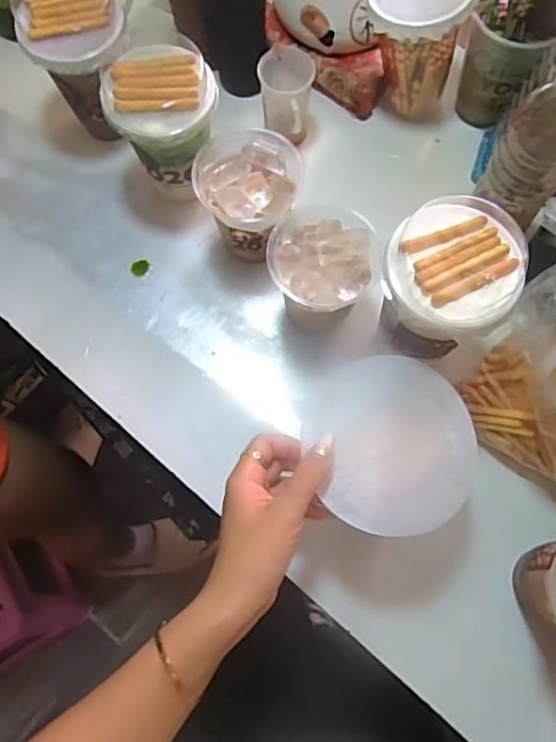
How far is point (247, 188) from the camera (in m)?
0.477
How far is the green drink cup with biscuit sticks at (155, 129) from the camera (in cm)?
52.6
